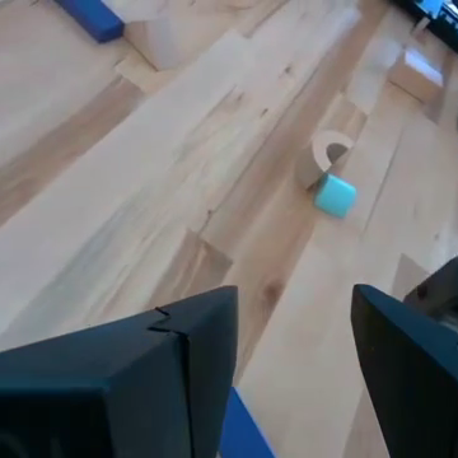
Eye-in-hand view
Question: To guide a person at the camera from the dark blue block near (98, 24) to the light teal cube near (336, 195), do I say go left or right?
Answer: right

Question: If I want to set a napkin beside the light teal cube near (336, 195) on the side facing the dark blue block near (98, 24), which side of the light teal cube near (336, 195) is that in the image, left or right?
Answer: left

